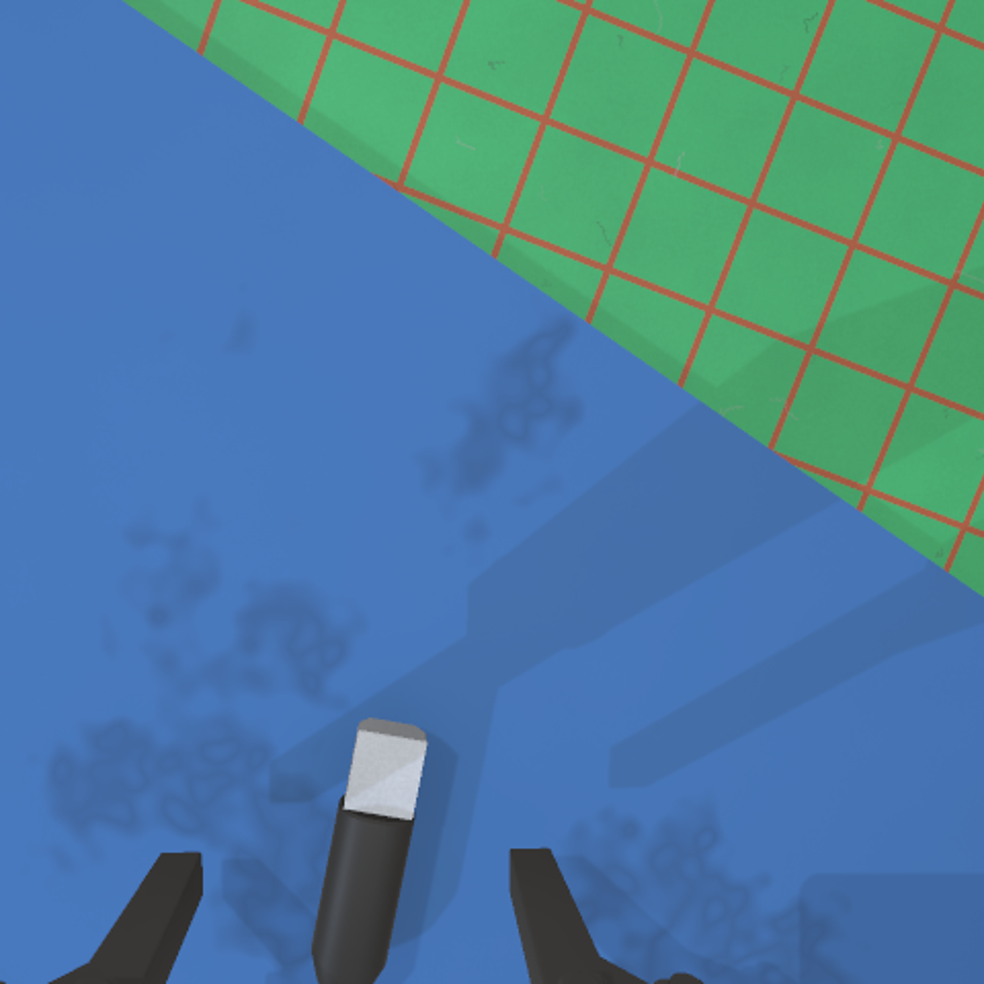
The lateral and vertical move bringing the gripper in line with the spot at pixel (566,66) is 4cm right and 16cm up.
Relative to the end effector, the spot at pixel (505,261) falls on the right.
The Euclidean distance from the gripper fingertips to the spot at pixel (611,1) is 19cm.
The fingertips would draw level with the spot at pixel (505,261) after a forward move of 2cm.
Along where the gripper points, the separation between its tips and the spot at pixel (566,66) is 2cm.
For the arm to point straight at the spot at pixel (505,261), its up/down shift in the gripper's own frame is 12cm up.
